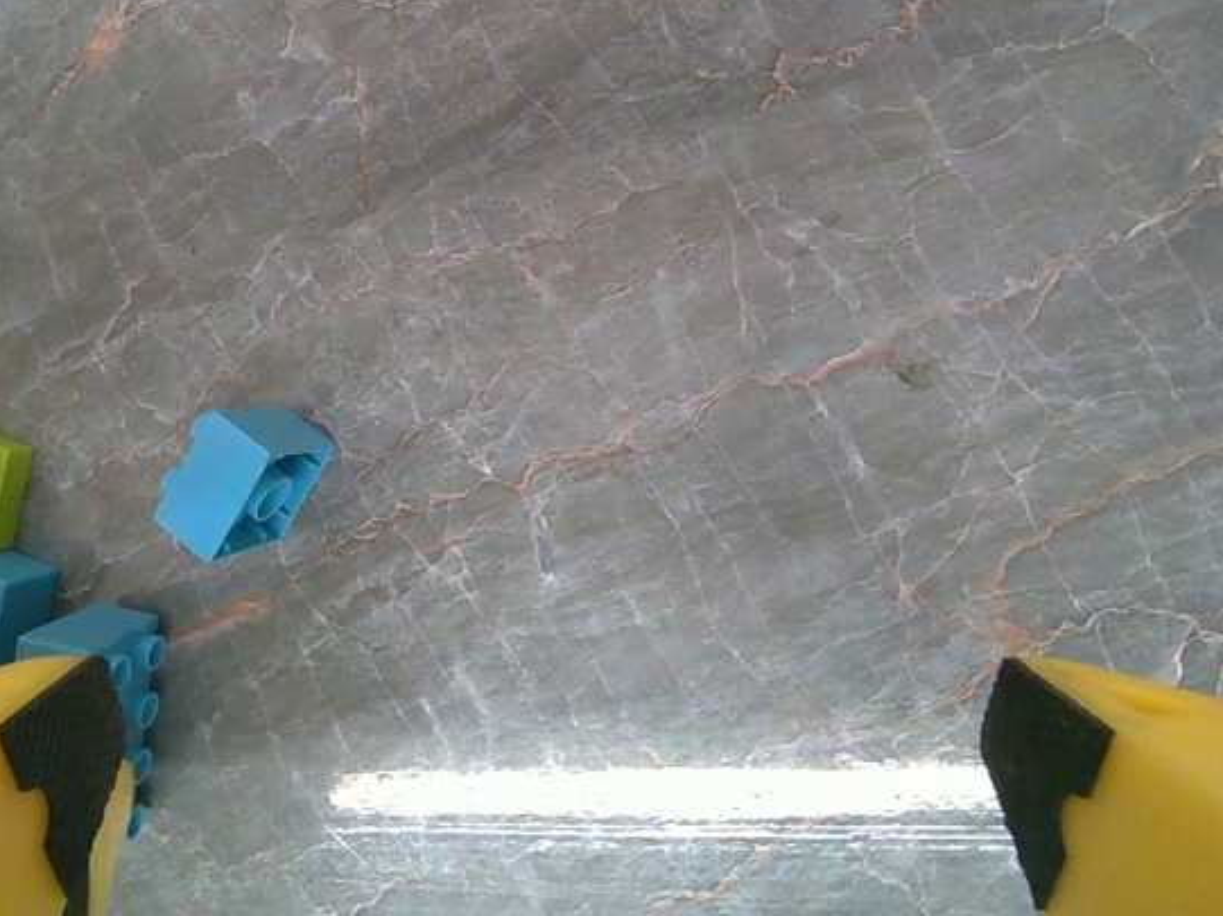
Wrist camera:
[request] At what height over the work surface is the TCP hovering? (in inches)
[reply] 5
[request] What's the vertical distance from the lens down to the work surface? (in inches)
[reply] 8
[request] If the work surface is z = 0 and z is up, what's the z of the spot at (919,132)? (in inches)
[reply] 0
